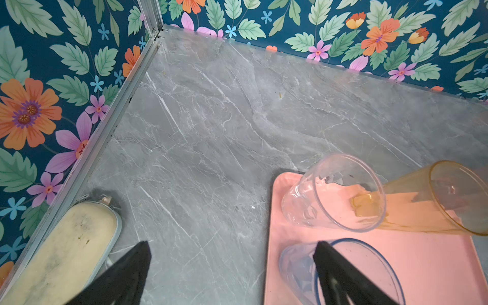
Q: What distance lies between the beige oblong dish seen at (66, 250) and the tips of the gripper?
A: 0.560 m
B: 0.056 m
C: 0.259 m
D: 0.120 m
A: C
